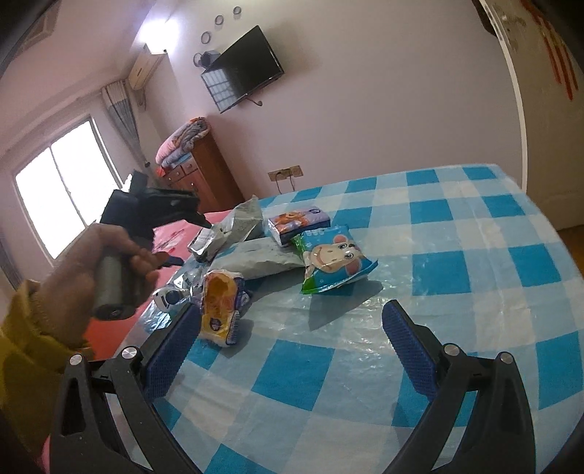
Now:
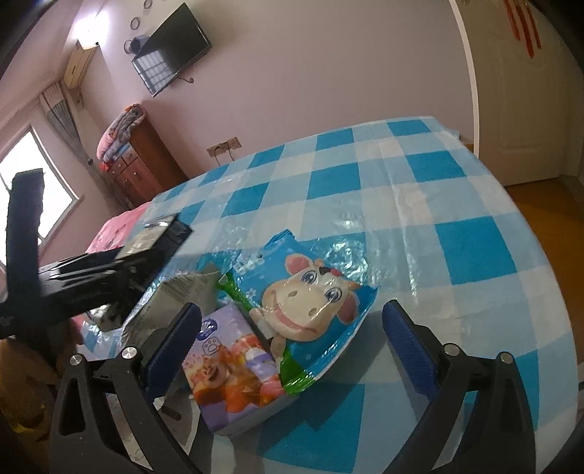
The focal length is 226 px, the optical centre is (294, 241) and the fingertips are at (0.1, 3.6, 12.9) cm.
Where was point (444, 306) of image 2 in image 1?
[518, 300]
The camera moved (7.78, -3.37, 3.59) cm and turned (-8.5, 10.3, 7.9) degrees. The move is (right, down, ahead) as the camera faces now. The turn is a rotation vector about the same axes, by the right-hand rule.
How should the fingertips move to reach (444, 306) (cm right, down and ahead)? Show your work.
Same point in image 1: (518, 300)
Lens distortion: significant, but it mostly cancels in the depth
Corrected for the turn = (518, 300) rotated by (8.5, -10.3, -7.9) degrees = (449, 236)
Shift in y = 236 − 306 = -70 px
Pixels from centre = 236 − 241 = -5 px
Depth = (focal length × move down − pixels from centre × move ahead) ÷ shift = (226 × (-3.37) − (-5) × 3.59) ÷ (-70) = (-761.62 − (-17.95)) ÷ (-70) = -743.67 ÷ (-70) = 10.6 cm
Right of the camera ≈ 8.7 cm
Down from the camera ≈ 3.8 cm
From the fingertips = (right, down, depth) − fingertips = (8.7, 3.8, 10.6) − (0.1, 3.6, 12.9) = (8.6, 0.2, -2.3) cm
Would the fingertips close on that exact spot? no
